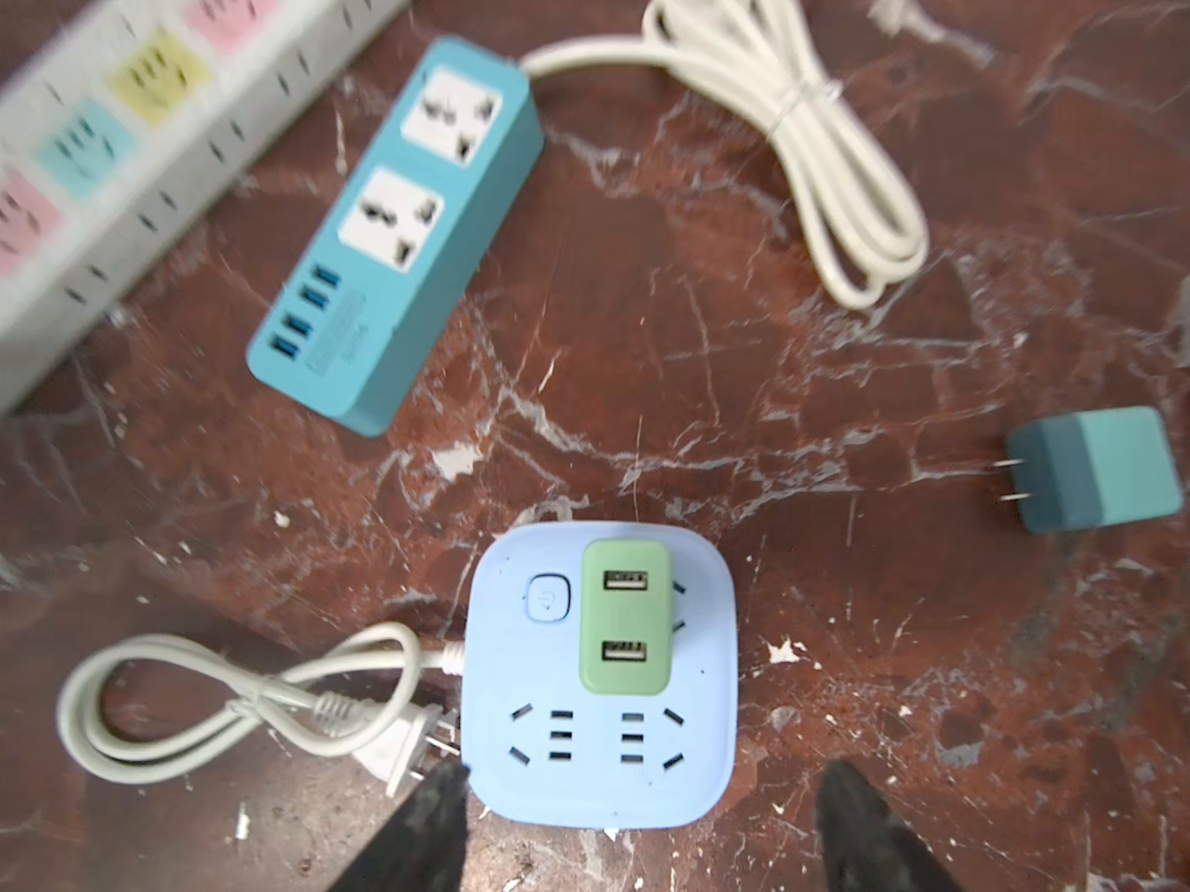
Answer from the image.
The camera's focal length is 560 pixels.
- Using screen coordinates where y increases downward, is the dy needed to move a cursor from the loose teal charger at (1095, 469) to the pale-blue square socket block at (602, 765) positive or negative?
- positive
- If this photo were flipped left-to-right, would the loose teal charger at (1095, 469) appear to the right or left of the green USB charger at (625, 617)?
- left
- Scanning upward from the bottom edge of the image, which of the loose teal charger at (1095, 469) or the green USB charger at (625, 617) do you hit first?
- the green USB charger
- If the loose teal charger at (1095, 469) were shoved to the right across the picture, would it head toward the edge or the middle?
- the edge
